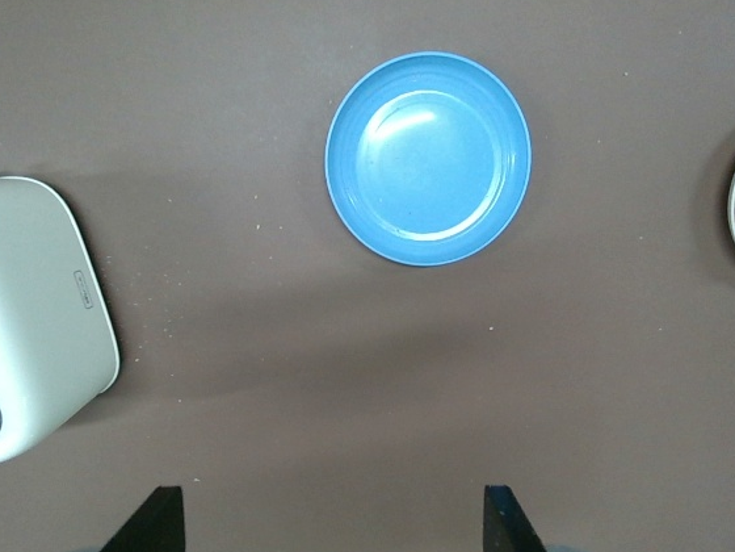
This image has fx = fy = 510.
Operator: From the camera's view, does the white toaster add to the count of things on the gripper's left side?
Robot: Yes.
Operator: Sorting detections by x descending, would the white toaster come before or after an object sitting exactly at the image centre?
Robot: After.
